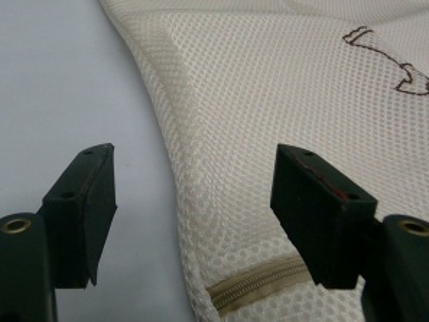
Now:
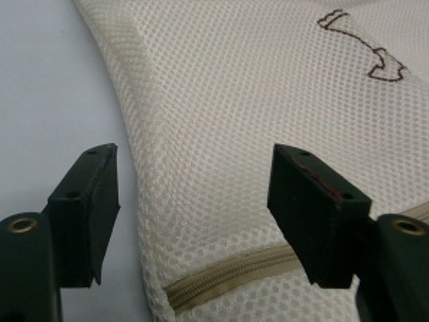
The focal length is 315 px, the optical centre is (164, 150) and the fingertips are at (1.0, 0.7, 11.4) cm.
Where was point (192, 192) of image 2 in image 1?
[229, 195]
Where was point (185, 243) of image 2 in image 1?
[227, 244]
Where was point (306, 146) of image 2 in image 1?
[338, 156]
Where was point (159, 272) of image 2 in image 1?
[202, 272]
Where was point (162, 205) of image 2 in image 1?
[204, 206]
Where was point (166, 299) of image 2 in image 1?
[210, 299]
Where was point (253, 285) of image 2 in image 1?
[298, 287]
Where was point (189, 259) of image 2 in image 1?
[233, 259]
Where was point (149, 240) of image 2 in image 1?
[191, 240]
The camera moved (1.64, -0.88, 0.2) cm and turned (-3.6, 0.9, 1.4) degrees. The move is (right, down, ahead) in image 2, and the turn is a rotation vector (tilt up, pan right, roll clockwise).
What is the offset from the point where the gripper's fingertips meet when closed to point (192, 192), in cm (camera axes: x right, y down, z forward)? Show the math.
In image 1: (229, 195)
Lens distortion: small
With the camera's turn undone = (229, 195) rotated by (3.6, -0.9, -1.4) degrees = (224, 173)
Parallax in x = 224 − 192 = 32 px
Pixels from centre = 224 − 164 = 60 px
Depth = (focal length × move right − pixels from centre × move ahead) ÷ parallax = (315 × 1.64 − 60 × 0.2) ÷ 32 = (516.6 − 12) ÷ 32 = 504.6 ÷ 32 = 15.8 cm
Right of the camera = (x − centre x) × depth ÷ focal length = (192 − 164) × 15.8 ÷ 315 = 1.4 cm
Down from the camera = (y − centre y) × depth ÷ focal length = (192 − 150) × 15.8 ÷ 315 = 2.1 cm
Offset = (right, down, depth) − fingertips = (1.4, 2.1, 15.8) − (1.0, 0.7, 11.4) = (0.4, 1.4, 4.4) cm
If I closed now, would that point be between the fingertips? no
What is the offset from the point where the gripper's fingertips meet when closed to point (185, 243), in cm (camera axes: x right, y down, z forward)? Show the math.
In image 1: (227, 244)
Lens distortion: small
With the camera's turn undone = (227, 244) rotated by (3.6, -0.9, -1.4) degrees = (223, 221)
Parallax in x = 223 − 185 = 38 px
Pixels from centre = 223 − 164 = 59 px
Depth = (focal length × move right − pixels from centre × move ahead) ÷ parallax = (315 × 1.64 − 59 × 0.2) ÷ 38 = (516.6 − 11.8) ÷ 38 = 504.8 ÷ 38 = 13.3 cm
Right of the camera = (x − centre x) × depth ÷ focal length = (185 − 164) × 13.3 ÷ 315 = 0.9 cm
Down from the camera = (y − centre y) × depth ÷ focal length = (243 − 150) × 13.3 ÷ 315 = 3.9 cm
Offset = (right, down, depth) − fingertips = (0.9, 3.9, 13.3) − (1.0, 0.7, 11.4) = (-0.1, 3.2, 1.9) cm
If I closed now, would that point be between the fingertips? no
